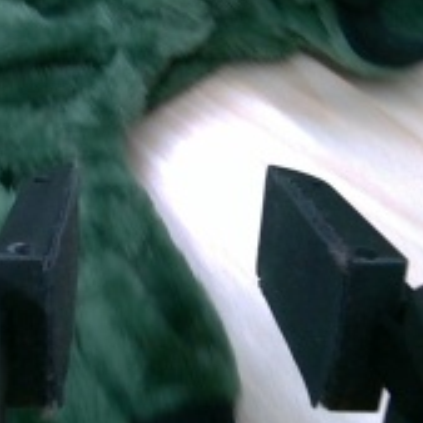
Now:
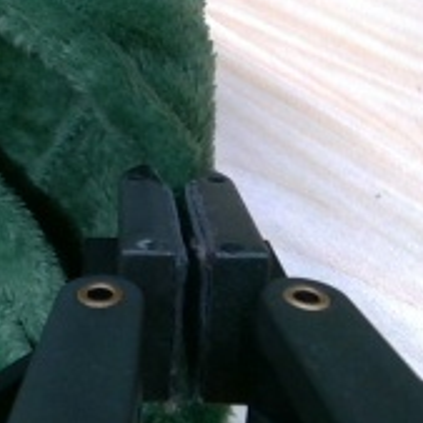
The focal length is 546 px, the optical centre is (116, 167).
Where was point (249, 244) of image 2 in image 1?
on the gripper
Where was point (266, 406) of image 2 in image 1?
on the gripper
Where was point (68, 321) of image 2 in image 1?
on the gripper
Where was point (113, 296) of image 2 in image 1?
on the gripper
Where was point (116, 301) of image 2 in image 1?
on the gripper
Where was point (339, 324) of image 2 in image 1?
on the gripper
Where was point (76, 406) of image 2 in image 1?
on the gripper
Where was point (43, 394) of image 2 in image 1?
on the gripper
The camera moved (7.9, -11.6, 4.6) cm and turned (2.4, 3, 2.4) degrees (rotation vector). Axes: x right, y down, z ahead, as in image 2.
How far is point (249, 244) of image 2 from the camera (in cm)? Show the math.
In image 1: it moves with the camera, so can't triangulate
Depth ≈ 7.4 cm
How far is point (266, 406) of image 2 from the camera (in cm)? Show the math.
In image 1: it moves with the camera, so can't triangulate
Depth ≈ 6.9 cm
